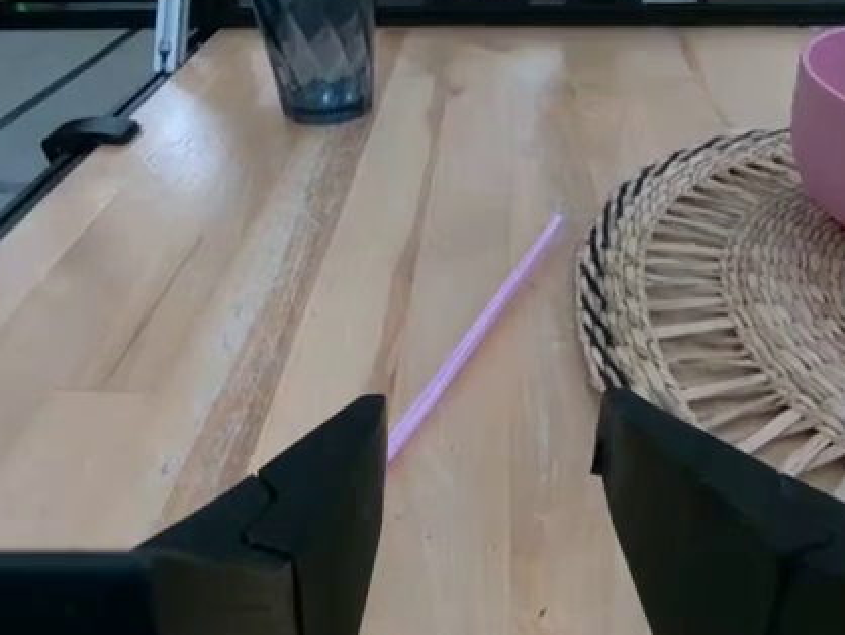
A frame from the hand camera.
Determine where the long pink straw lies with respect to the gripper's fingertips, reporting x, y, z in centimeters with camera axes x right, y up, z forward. (0.4, -0.4, 16.4)
